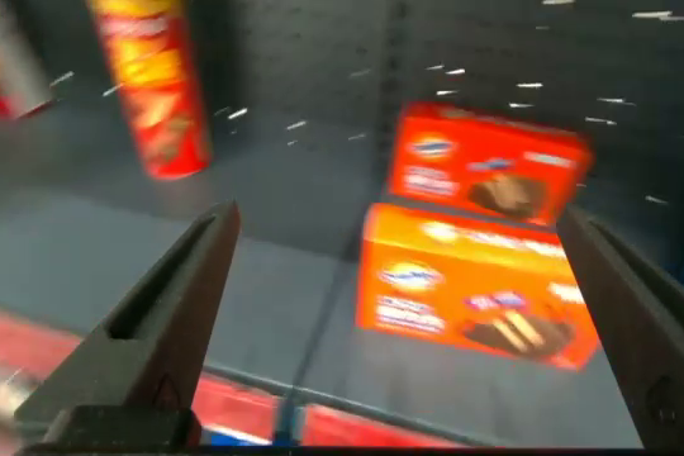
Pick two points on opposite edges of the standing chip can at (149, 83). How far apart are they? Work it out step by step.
True size ≈ 7.4 cm
Opposite edges: (119, 94), (192, 70)
Apparent size = sqrt((192 - 119)^2 + (94 - 70)^2) = 77 px
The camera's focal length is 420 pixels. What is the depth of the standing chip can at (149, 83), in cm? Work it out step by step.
Depth = focal length * true size / apparent size = 420 * 7.4 / 77 = 40.4 cm
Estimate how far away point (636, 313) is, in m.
0.085
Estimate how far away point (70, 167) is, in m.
0.462
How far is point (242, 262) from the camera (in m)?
0.382
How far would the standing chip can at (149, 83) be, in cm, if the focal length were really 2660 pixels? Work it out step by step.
Depth = focal length * true size / apparent size = 2660 * 7.4 / 77 = 255.6 cm
